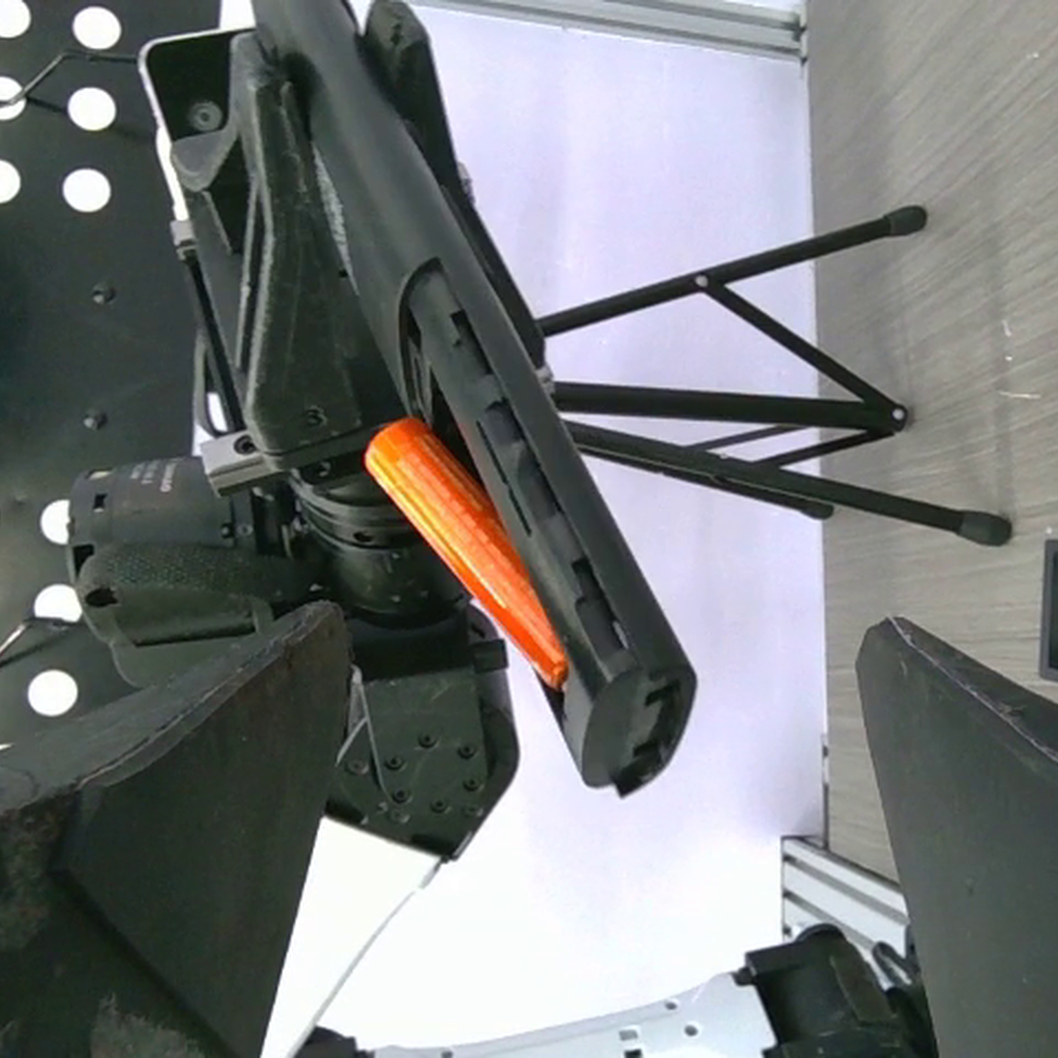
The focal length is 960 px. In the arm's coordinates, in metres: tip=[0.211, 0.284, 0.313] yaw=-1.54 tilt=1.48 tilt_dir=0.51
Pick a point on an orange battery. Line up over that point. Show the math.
Orange battery: at (466, 552)
Going straight down, the gripper lands: right of the picture
Error right in the picture ~ 0.026 m, after correcting for the viewing angle (in raw pixels, the point is left of the landing spot)
Error up in the picture ~ 0.008 m
Picture right, in the arm's axes = (cos(yaw), sin(yaw)) = (cos(-1.54), sin(-1.54)) = (0.031, -1.000)
Picture up, in the arm's axes = (-sin(yaw), cos(yaw)) = (1.000, 0.031)
Move = error right * picture right + error up * picture up = 0.026 * (0.031, -1.000) + 0.008 * (1.000, 0.031) = (0.009, -0.026) m
New position = tip + move = (0.211, 0.284) + (0.009, -0.026) = (0.220, 0.258) m
Distance to move = sqrt(0.009**2 + (-0.026)**2) = 0.028 m
Lined up before the move (within 0.02 m)? 0.028 >= 0.02, so no
